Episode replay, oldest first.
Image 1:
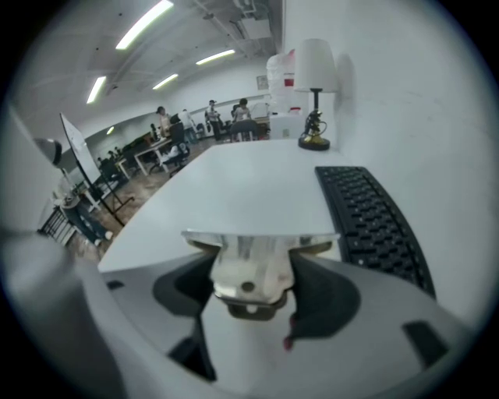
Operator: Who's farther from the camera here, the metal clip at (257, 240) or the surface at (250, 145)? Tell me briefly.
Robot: The surface at (250, 145), I'd say.
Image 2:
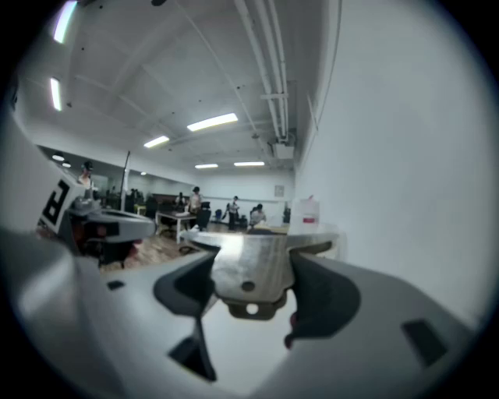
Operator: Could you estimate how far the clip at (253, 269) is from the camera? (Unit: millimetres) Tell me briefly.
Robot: Roughly 74mm.
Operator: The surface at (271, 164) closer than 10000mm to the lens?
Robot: yes
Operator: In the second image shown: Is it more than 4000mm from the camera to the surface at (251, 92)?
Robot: no
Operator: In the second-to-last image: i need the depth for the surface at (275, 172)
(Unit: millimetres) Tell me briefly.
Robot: Looks like 304mm.
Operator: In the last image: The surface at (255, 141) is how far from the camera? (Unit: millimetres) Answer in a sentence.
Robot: It's roughly 3932mm from the lens.
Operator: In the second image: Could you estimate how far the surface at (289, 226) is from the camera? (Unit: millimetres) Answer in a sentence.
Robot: It's 2681mm away.
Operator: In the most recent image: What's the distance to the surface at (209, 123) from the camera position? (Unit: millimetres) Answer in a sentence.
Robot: I'd estimate 2110mm.
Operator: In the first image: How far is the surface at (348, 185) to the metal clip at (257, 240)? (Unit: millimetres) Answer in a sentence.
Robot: My estimate is 215mm.
